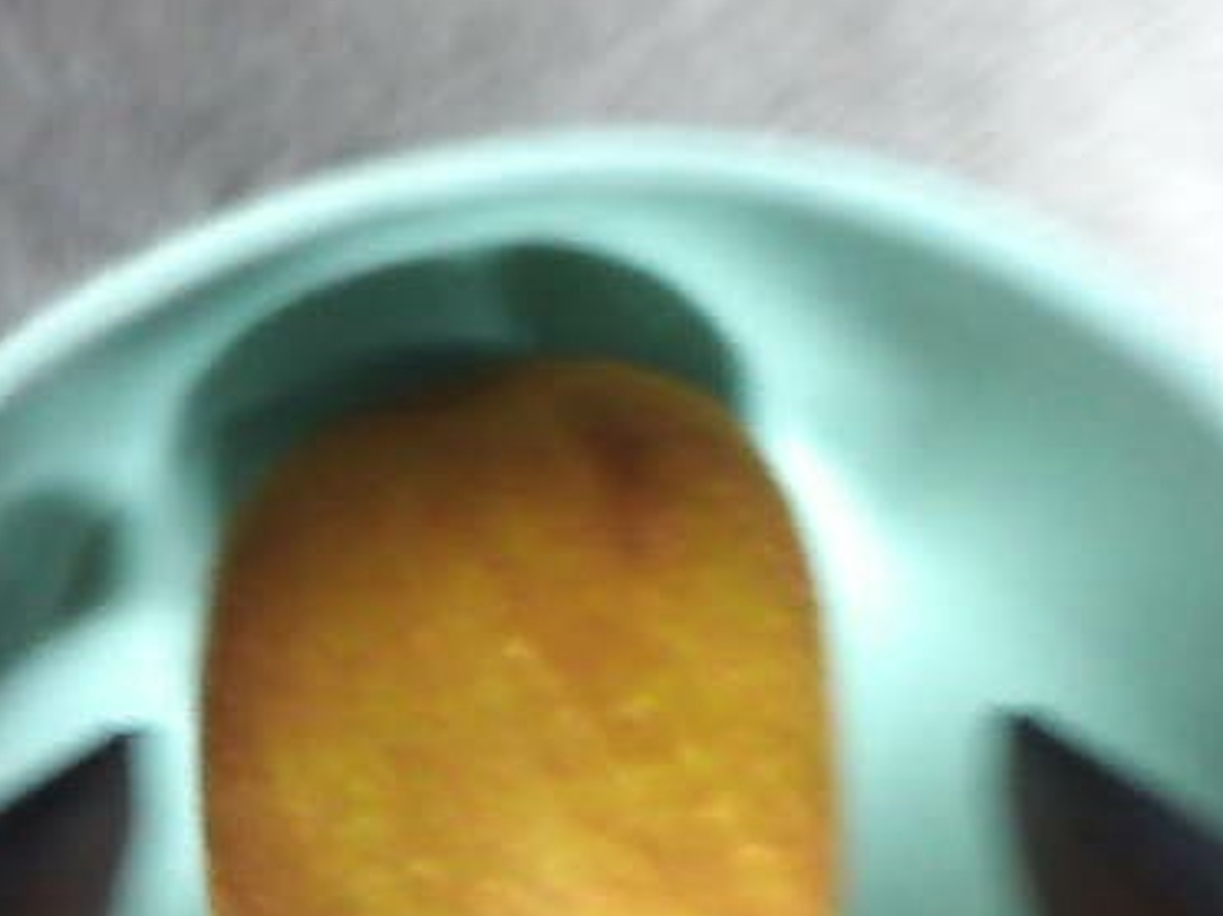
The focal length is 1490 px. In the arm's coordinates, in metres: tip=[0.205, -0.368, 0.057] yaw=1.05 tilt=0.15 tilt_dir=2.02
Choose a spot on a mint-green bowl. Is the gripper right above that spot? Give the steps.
Mint-green bowl: at (1049, 525)
Spot straight below the gripper: (590, 756)
Error right in the picture ≈ 0.051 m
Error up in the picture ≈ 0.008 m
Picture right, in the arm's axes = (cos(yaw), sin(yaw)) = (cos(1.05), sin(1.05)) = (0.498, 0.867)
Picture up, in the arm's axes = (-sin(yaw), cos(yaw)) = (-0.867, 0.498)
Move = error right · picture right + error up · picture up = 0.051 · (0.498, 0.867) + 0.008 · (-0.867, 0.498) = (0.018, 0.048) m
New position = tip + move = (0.205, -0.368) + (0.018, 0.048) = (0.223, -0.320) m
Length of the move = √(0.018² + 0.048²) = 0.051 m
Lined up (within 0.02 m)? 0.051 ≥ 0.02, so no
